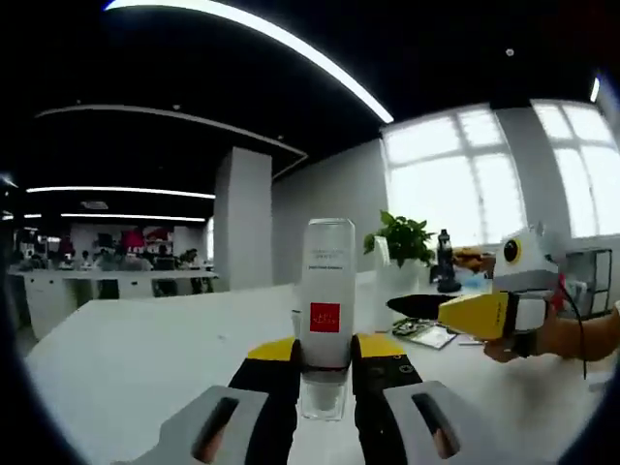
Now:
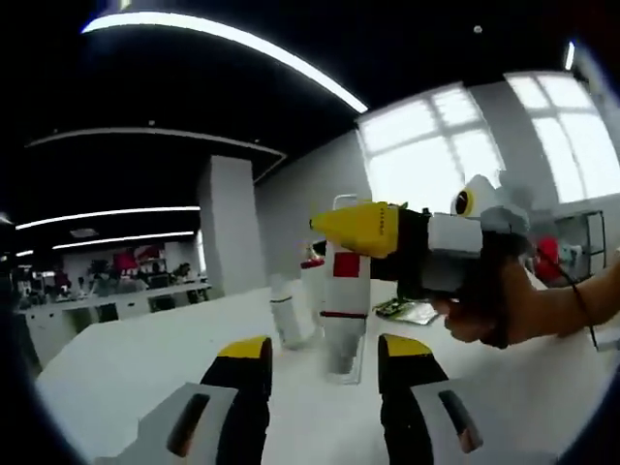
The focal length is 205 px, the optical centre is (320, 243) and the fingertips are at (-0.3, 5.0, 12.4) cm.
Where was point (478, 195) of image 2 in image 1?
[524, 245]
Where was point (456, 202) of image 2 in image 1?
[504, 249]
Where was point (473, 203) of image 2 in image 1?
[520, 253]
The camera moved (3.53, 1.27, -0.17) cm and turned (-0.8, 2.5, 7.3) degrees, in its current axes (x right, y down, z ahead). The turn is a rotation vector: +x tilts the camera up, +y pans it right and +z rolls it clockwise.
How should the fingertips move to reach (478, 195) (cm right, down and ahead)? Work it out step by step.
In image 1: (524, 245)
Lens distortion: too large to triangulate
Depth ≈ 13.2 cm
Right of the camera ≈ 13.3 cm
Down from the camera ≈ -4.1 cm
From the fingertips = (right, down, depth) - fingertips = (13.3, -4.1, 13.2) - (-0.3, 5.0, 12.4) = (13.6, -9.1, 0.8) cm
If I closed now, would that point be between the fingertips? no
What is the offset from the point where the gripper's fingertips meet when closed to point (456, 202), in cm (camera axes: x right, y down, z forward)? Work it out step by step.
In image 1: (504, 249)
Lens distortion: too large to triangulate
Depth ≈ 16.4 cm
Right of the camera ≈ 13.2 cm
Down from the camera ≈ -3.9 cm
From the fingertips = (right, down, depth) - fingertips = (13.2, -3.9, 16.4) - (-0.3, 5.0, 12.4) = (13.5, -8.9, 4.0) cm
If I closed now, would that point be between the fingertips? no
